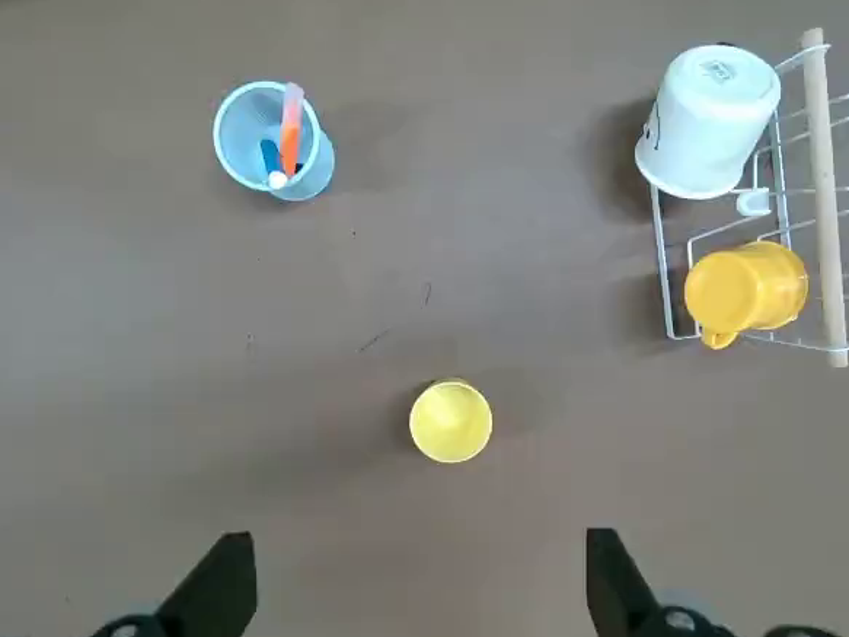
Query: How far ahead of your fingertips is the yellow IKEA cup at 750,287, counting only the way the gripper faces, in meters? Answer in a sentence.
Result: Along the tool axis, the yellow IKEA cup at 750,287 sits beyond the tool tip by 0.281 m.
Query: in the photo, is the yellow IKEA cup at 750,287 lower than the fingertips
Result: No.
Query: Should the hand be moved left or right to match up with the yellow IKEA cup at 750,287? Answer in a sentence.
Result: The yellow IKEA cup at 750,287 is positioned to the gripper's right.
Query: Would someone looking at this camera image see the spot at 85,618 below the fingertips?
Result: Yes.
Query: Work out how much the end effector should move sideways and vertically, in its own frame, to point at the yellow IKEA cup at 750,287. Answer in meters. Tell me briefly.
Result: Move the gripper 0.231 m right and 0.058 m up.
